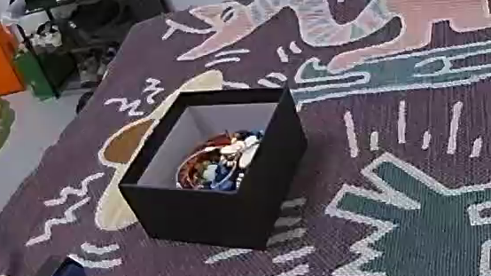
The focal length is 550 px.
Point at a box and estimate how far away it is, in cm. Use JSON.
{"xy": [241, 216], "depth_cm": 36.0}
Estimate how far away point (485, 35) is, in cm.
52.8
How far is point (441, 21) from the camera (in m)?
0.569
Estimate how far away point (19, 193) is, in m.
0.480
